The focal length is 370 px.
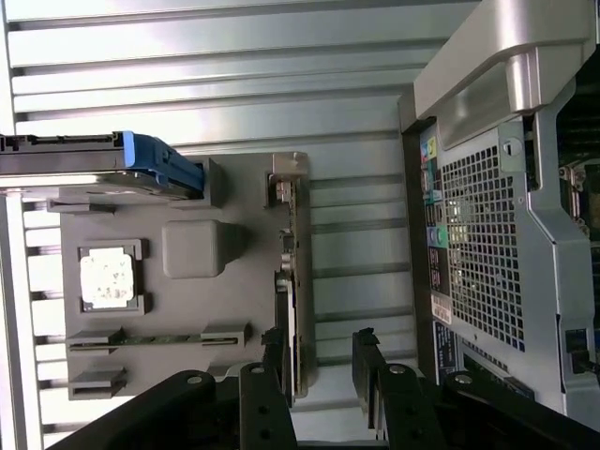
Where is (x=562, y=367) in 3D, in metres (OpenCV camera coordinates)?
(0.118, 0.061, 0.163)

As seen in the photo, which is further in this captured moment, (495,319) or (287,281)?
(287,281)

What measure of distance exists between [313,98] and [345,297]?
179mm

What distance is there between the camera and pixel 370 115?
32.7cm

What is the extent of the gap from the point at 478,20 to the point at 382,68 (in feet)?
0.502

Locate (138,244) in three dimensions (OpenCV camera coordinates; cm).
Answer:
(-13.5, 1.2, 31.0)

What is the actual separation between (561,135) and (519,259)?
0.627 feet

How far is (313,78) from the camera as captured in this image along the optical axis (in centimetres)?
32.7

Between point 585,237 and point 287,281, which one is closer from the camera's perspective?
point 585,237

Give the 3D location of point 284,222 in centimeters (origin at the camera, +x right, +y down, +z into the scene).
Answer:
(-1.3, -0.6, 32.4)

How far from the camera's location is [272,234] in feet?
1.063

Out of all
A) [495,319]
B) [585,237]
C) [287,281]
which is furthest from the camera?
[287,281]

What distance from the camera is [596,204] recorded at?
0.311 meters

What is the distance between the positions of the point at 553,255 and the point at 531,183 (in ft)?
0.122

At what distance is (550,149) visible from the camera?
0.177 meters

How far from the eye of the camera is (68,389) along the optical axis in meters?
0.297

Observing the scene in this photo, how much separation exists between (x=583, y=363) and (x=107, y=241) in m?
0.327

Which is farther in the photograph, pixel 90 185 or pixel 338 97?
pixel 338 97

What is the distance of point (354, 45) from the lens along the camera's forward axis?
0.327 meters

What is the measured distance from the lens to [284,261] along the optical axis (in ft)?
0.826

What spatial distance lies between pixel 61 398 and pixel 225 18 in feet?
1.224

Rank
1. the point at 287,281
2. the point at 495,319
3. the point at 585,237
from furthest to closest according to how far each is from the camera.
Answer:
the point at 287,281 > the point at 495,319 > the point at 585,237

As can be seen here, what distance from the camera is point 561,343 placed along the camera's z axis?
163mm
